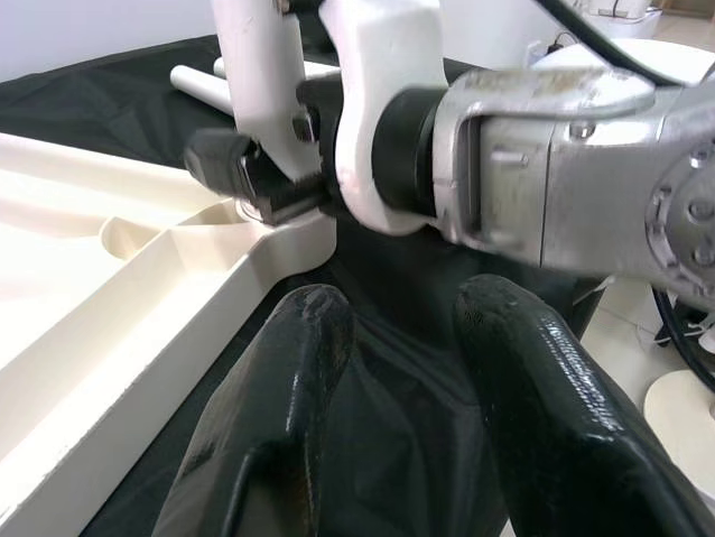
Pixel column 25, row 99 appears at a camera distance of 439mm.
Subtracting the depth of pixel column 616, row 391 from that of pixel column 541, row 215 gives 65mm.
The camera's distance to pixel column 500, row 235 is greater than its distance to pixel column 702, row 295 by 28mm.
The z-distance from the camera to pixel column 375, row 462 is 166mm.
Pixel column 398, row 395 appears at a camera distance of 187mm.
